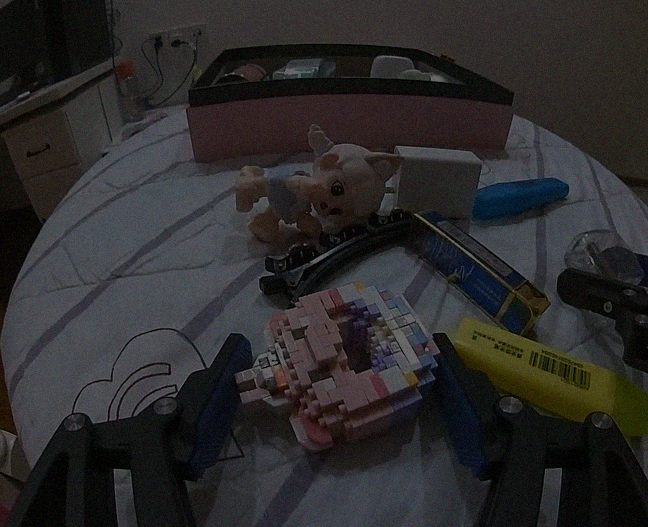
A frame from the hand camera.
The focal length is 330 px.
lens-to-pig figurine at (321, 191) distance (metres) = 0.150
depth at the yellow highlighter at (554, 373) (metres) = 0.098
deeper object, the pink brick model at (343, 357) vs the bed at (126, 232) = bed
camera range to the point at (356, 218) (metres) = 0.168
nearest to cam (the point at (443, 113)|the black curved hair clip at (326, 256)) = black curved hair clip at (326, 256)
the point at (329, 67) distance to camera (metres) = 0.375
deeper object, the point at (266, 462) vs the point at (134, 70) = point at (134, 70)
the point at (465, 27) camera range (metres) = 1.124
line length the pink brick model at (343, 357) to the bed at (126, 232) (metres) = 0.153
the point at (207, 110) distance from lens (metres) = 0.215
